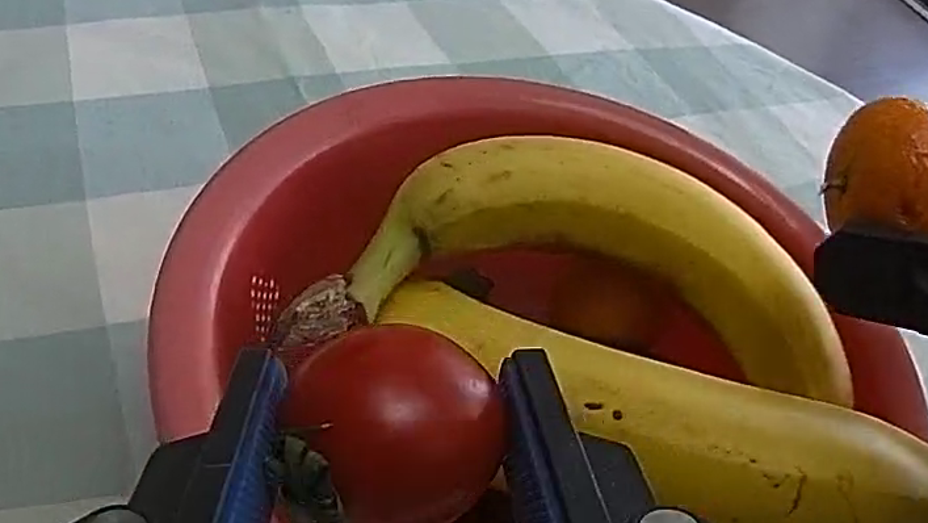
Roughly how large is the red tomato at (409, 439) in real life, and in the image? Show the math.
True span ~ 3.0 cm
Opposite edges: (350, 333), (454, 518)
Span in the image = sqrt((454 - 350)**2 + (518 - 333)**2) = 212 px
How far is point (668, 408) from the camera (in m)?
0.15
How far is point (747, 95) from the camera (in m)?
0.39
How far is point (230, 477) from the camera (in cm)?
8.8
